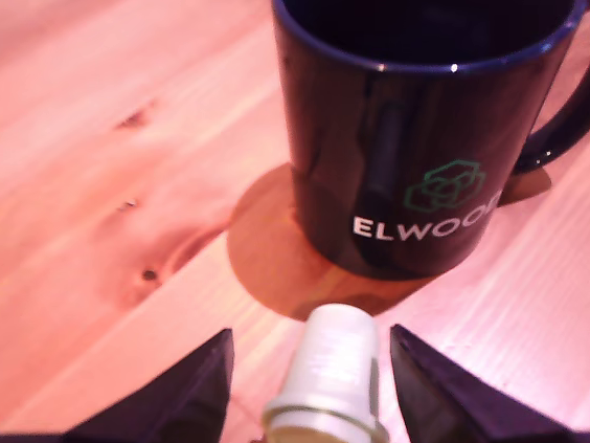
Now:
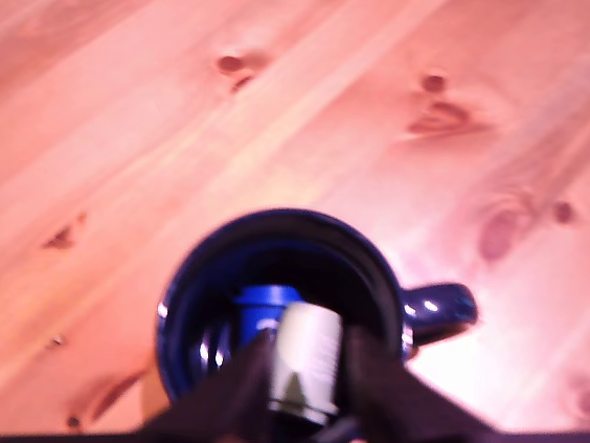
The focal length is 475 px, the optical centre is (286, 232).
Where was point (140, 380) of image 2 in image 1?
[226, 231]
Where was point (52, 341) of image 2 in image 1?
[125, 204]
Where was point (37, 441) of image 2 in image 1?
on the gripper
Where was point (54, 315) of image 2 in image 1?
[127, 182]
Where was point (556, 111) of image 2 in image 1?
out of view
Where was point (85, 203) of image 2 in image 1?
[156, 92]
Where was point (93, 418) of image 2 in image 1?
[174, 269]
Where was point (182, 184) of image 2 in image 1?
[255, 70]
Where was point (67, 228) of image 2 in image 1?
[139, 112]
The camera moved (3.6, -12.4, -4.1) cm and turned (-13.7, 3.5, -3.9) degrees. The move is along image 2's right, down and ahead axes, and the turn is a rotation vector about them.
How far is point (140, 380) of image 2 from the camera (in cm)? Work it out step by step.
Same point in image 1: (226, 231)
Lens distortion: small
With the camera's turn undone = (226, 231) rotated by (13.7, -3.5, 3.9) degrees = (198, 109)
Parallax in y = 109 - 380 = -271 px
Pixels from centre = 109 - 232 = -123 px
Depth = (focal length * move down - pixels from centre * move ahead) / parallax = (475 * (-12.4) - (-123) * (-4.1)) / (-271) = (-5890 - 504.3) / (-271) = -6394.3 / (-271) = 23.6 cm
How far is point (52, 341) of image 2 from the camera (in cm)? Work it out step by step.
Same point in image 1: (125, 204)
Lens distortion: small
With the camera's turn undone = (125, 204) rotated by (13.7, -3.5, 3.9) degrees = (90, 71)
Parallax in y = 71 - 341 = -270 px
Pixels from centre = 71 - 232 = -161 px
Depth = (focal length * move down - pixels from centre * move ahead) / parallax = (475 * (-12.4) - (-161) * (-4.1)) / (-270) = (-5890 - 660.1) / (-270) = -6550.1 / (-270) = 24.3 cm
